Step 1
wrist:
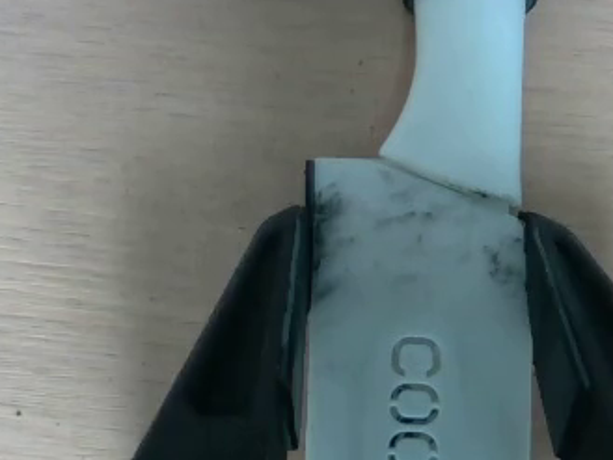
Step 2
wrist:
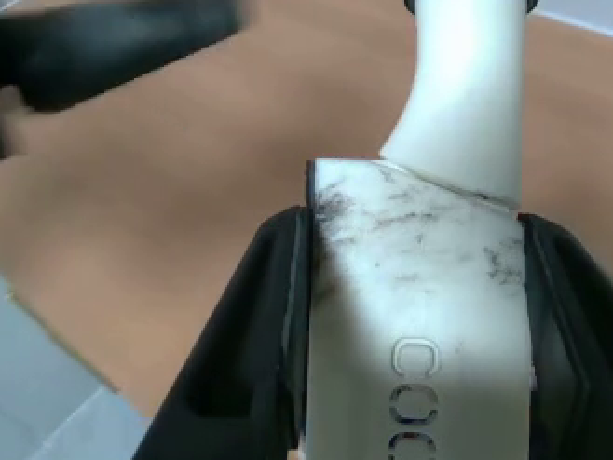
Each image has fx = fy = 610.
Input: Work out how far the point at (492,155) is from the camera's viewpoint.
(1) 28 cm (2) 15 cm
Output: 2
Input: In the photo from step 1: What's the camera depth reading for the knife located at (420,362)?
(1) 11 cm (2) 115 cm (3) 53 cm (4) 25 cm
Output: 1
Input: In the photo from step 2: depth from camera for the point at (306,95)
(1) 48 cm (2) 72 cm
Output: 2
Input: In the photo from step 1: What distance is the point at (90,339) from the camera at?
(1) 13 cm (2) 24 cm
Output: 1
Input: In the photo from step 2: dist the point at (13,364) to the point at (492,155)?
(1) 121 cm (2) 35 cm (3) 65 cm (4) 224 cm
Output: 1
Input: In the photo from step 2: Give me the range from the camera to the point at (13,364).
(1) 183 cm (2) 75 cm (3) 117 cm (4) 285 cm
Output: 3
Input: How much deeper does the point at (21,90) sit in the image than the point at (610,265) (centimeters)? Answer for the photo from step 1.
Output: 2 cm
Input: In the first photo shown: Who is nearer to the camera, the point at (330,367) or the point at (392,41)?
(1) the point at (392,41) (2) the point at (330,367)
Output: 2
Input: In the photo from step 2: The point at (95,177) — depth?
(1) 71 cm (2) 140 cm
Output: 1
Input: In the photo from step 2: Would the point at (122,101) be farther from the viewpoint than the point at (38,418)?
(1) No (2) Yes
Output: 1
